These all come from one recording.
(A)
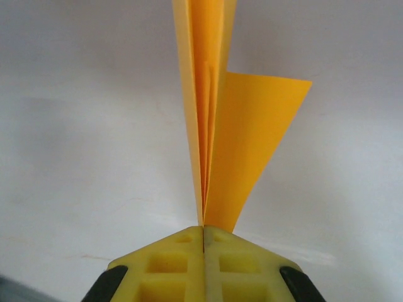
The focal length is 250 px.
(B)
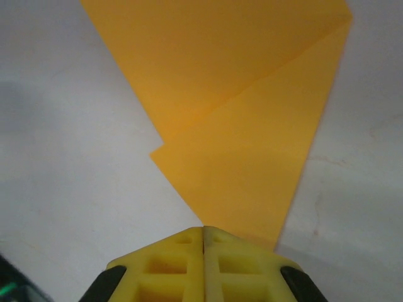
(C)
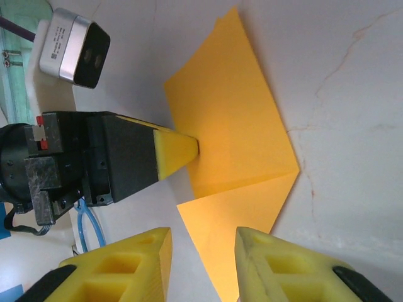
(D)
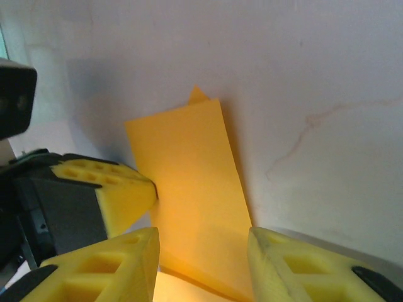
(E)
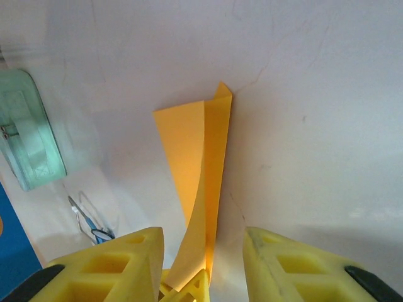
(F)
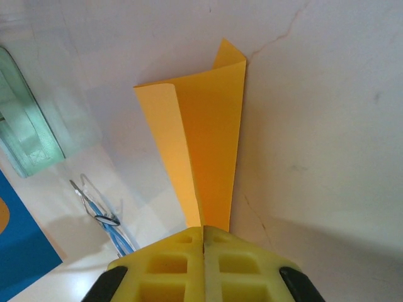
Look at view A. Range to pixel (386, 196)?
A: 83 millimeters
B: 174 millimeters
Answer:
B
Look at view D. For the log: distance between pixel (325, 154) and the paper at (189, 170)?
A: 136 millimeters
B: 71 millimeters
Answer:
B
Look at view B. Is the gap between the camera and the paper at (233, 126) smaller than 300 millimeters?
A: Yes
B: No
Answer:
A
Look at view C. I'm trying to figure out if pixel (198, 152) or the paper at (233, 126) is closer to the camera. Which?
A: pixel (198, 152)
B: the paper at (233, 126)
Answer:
B
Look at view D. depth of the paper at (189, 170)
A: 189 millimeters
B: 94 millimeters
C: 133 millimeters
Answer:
C
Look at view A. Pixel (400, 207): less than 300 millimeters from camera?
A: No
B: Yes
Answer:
B
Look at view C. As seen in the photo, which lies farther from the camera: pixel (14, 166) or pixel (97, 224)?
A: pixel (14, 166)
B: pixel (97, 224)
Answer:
B
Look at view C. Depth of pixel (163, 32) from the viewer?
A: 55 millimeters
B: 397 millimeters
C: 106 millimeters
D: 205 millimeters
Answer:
D
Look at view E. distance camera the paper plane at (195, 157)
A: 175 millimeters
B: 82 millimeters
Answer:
A
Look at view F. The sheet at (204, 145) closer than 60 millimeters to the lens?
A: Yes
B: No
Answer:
B
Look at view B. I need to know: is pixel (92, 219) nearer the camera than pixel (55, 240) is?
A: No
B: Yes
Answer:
B
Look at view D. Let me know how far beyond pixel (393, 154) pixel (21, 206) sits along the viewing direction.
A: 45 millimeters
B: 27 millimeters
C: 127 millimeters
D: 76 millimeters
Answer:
D
